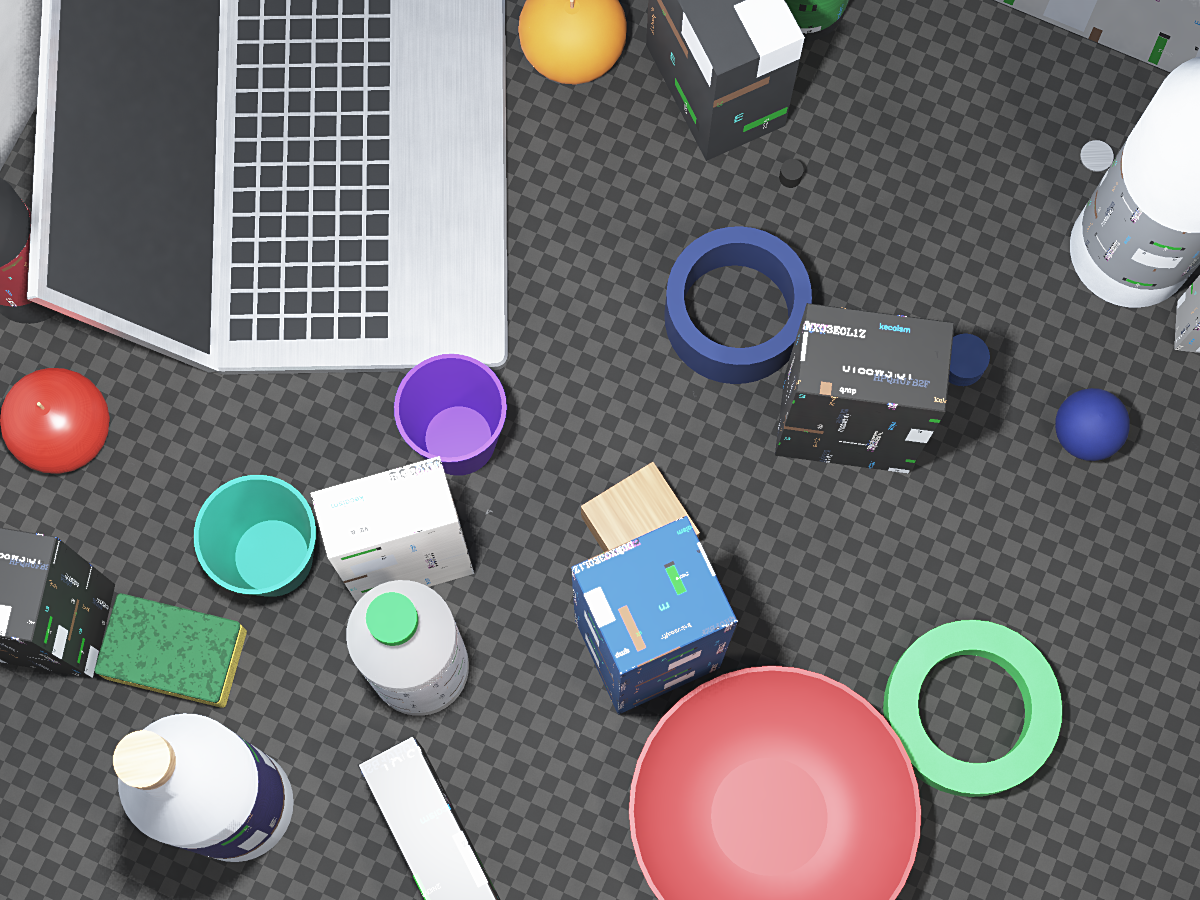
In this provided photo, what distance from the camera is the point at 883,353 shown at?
1.31 metres

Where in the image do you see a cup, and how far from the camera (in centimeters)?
(256, 536), 144.7 centimeters

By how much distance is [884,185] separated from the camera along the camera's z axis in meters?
1.51

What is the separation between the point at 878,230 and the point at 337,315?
390 millimetres

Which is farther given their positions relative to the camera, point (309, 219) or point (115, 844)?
point (309, 219)

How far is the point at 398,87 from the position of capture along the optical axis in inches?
59.84

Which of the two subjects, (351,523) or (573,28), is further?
(573,28)

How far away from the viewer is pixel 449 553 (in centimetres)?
135.9

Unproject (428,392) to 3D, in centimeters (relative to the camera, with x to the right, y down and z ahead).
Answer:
(-11.7, -3.9, 143.1)

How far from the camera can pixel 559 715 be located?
142.2cm

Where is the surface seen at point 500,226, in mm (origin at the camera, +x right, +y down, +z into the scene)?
(-71, -159, 1494)

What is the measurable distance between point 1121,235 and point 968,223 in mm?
141

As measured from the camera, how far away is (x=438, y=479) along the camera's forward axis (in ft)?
4.21

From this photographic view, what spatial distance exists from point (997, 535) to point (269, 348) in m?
0.52

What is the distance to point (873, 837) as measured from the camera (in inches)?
54.50

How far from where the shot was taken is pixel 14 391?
1418mm

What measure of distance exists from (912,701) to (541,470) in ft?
0.98

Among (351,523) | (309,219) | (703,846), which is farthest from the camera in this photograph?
(309,219)
